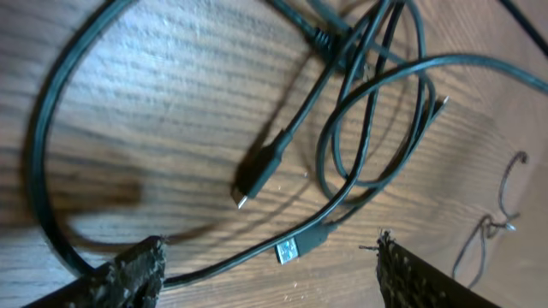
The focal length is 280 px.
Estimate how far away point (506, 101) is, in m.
0.374
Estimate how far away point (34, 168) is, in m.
0.082
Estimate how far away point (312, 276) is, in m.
0.207
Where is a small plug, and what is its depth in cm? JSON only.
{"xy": [252, 180], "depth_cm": 12.9}
